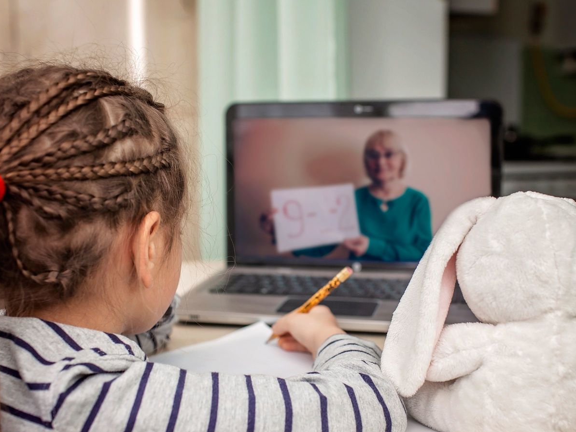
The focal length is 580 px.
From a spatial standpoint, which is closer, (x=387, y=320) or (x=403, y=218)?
(x=387, y=320)

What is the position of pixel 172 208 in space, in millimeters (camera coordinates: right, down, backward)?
(-99, -6, -496)

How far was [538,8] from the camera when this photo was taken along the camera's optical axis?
2774 millimetres

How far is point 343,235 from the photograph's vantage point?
94 centimetres

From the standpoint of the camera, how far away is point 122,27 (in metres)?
1.71

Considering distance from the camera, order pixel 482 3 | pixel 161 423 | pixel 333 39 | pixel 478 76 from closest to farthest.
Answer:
1. pixel 161 423
2. pixel 333 39
3. pixel 482 3
4. pixel 478 76

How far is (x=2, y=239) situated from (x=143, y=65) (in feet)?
1.96

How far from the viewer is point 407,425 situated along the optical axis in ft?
1.54

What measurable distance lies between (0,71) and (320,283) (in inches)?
20.0

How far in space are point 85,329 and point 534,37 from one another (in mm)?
2879

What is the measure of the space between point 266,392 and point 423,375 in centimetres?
11

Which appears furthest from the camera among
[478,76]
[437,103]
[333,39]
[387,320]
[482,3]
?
[478,76]

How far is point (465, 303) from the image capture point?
456 millimetres

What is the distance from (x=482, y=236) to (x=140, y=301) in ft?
0.92

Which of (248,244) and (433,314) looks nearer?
(433,314)

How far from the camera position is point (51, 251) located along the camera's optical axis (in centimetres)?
42

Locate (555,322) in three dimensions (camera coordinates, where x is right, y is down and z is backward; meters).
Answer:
(0.18, 0.07, -0.39)

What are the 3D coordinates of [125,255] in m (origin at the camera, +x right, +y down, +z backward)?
(-0.13, 0.03, -0.46)

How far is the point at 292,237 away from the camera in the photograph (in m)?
0.95

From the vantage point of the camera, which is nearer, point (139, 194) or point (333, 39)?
point (139, 194)

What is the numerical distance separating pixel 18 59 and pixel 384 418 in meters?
1.47

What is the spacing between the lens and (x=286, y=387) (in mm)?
428

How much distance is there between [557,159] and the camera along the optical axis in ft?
8.35
